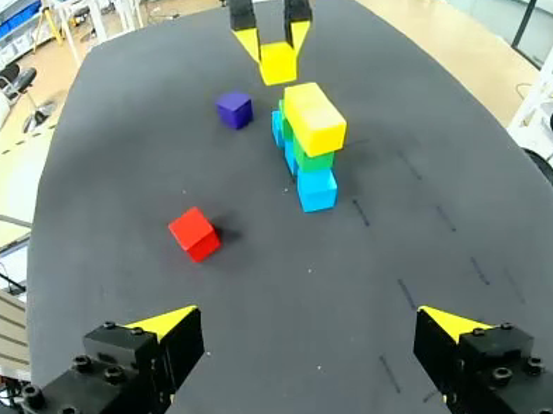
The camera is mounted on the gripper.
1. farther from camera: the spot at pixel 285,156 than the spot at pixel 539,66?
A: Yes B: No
B
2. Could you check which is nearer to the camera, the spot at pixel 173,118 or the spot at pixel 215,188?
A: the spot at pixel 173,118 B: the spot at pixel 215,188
B
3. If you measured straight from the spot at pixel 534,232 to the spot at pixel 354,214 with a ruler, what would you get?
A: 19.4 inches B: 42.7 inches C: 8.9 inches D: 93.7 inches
C
